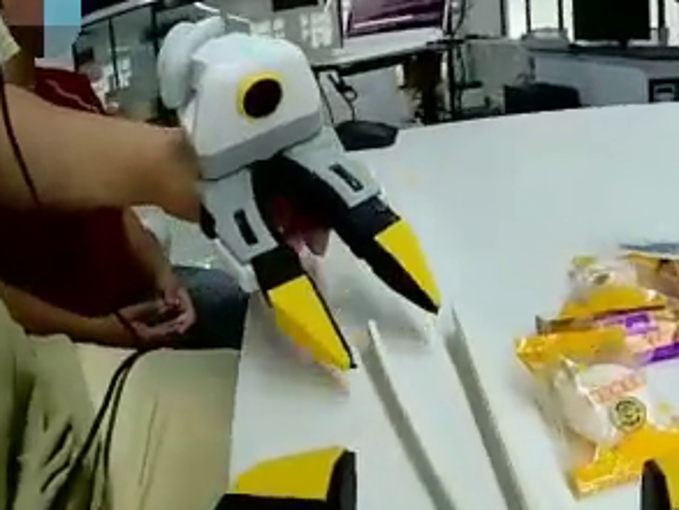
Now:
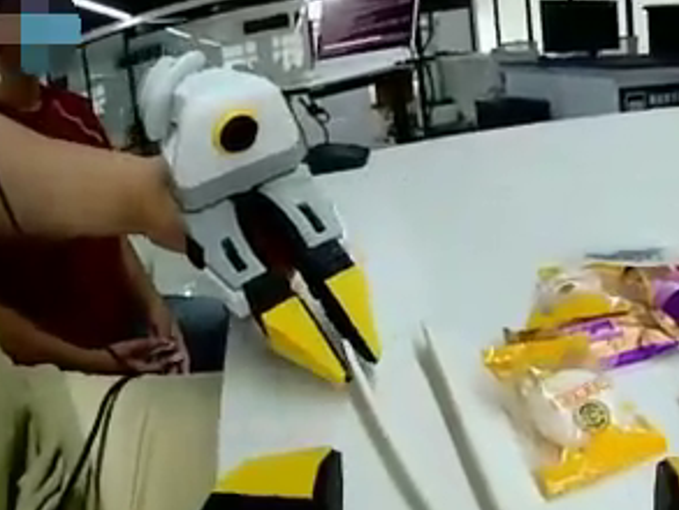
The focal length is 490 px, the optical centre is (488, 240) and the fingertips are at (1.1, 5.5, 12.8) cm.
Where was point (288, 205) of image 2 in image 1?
[319, 167]
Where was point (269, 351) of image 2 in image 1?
[278, 334]
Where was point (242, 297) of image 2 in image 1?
[250, 272]
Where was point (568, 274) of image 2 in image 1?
[603, 264]
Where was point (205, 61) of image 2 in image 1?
[227, 26]
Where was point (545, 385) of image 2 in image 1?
[580, 379]
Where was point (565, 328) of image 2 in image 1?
[600, 320]
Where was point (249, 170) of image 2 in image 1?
[272, 135]
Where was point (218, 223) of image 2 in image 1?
[234, 193]
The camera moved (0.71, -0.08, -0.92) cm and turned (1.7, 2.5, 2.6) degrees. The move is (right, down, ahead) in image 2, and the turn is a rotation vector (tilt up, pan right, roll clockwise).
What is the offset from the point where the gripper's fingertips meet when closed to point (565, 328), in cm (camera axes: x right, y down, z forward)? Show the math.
Match in image 1: (600, 320)
Lens distortion: too large to triangulate
Depth ≈ 22.8 cm
Right of the camera = (x − centre x) × depth ÷ focal length = (565 − 488) × 22.8 ÷ 490 = 3.6 cm
Down from the camera = (y − centre y) × depth ÷ focal length = (328 − 240) × 22.8 ÷ 490 = 4.1 cm
From the fingertips = (right, down, depth) − fingertips = (3.6, 4.1, 22.8) − (1.1, 5.5, 12.8) = (2.5, -1.4, 10.0) cm
Between the fingers? no
